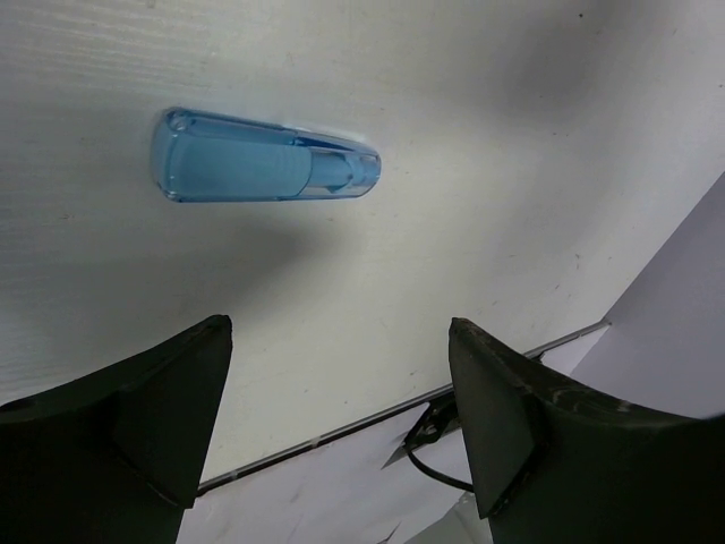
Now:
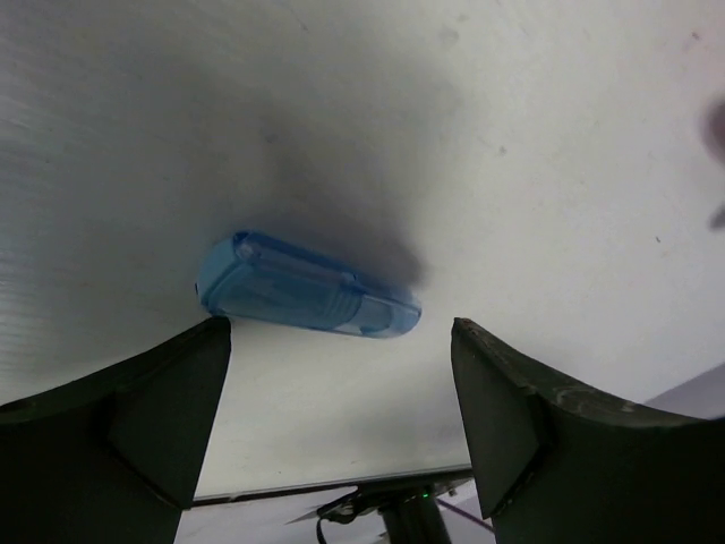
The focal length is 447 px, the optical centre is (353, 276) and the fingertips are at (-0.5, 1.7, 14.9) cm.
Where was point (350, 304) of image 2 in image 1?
[302, 162]
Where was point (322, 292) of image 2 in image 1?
[268, 154]
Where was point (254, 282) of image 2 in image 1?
[197, 154]
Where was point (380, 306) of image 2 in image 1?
[333, 158]
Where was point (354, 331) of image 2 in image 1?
[322, 193]
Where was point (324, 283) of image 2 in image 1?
[266, 144]
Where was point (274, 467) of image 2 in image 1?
[338, 397]
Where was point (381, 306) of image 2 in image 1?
[334, 157]
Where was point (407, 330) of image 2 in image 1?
[373, 179]
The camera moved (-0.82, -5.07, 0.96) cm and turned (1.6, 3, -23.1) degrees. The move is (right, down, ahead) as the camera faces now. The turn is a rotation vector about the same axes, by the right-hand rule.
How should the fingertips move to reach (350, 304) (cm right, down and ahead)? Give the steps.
Match in image 1: (302, 162)
Lens distortion: small
Without the rotation = (302, 162) rotated by (-1.6, -3, 23.1) degrees = (326, 159)
Parallax in y = 159 - 304 = -145 px
Pixels from centre = 159 - 276 = -117 px
Depth = (focal length · move down - pixels from centre · move ahead) / parallax = (447 · (-5.07) - (-117) · 0.96) / (-145) = (-2266.29 - (-112.32)) / (-145) = -2153.97 / (-145) = 14.9 cm
Right of the camera = (x - centre x) · depth / focal length = (350 - 353) · 14.9 / 447 = -0.1 cm
Down from the camera = (y - centre y) · depth / focal length = (304 - 276) · 14.9 / 447 = 0.9 cm
From the fingertips = (right, down, depth) - fingertips = (-0.1, 0.9, 14.9) - (-0.5, 1.7, 14.9) = (0.4, -0.8, 0.0) cm
Between the fingers? maybe
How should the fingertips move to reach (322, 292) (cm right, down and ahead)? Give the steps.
Match in image 1: (268, 154)
Lens distortion: small
Without the rotation = (268, 154) rotated by (-1.6, -3, 23.1) degrees = (297, 138)
Parallax in y = 138 - 292 = -154 px
Pixels from centre = 138 - 276 = -138 px
Depth = (focal length · move down - pixels from centre · move ahead) / parallax = (447 · (-5.07) - (-138) · 0.96) / (-154) = (-2266.29 - (-132.48)) / (-154) = -2133.81 / (-154) = 13.9 cm
Right of the camera = (x - centre x) · depth / focal length = (322 - 353) · 13.9 / 447 = -1.0 cm
Down from the camera = (y - centre y) · depth / focal length = (292 - 276) · 13.9 / 447 = 0.5 cm
From the fingertips = (right, down, depth) - fingertips = (-1.0, 0.5, 13.9) - (-0.5, 1.7, 14.9) = (-0.5, -1.2, -1.0) cm
Between the fingers? maybe
